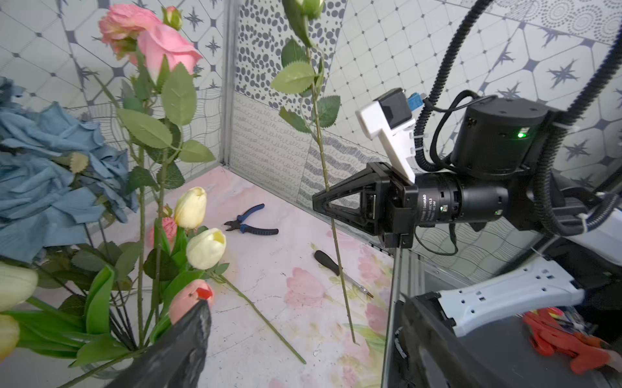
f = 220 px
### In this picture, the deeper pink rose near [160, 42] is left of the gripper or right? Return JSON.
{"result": "left"}

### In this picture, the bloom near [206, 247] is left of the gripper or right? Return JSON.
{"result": "left"}

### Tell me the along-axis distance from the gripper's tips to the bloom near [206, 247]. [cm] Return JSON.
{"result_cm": 11.0}

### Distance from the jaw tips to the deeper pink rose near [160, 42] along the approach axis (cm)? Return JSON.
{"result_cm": 18.3}

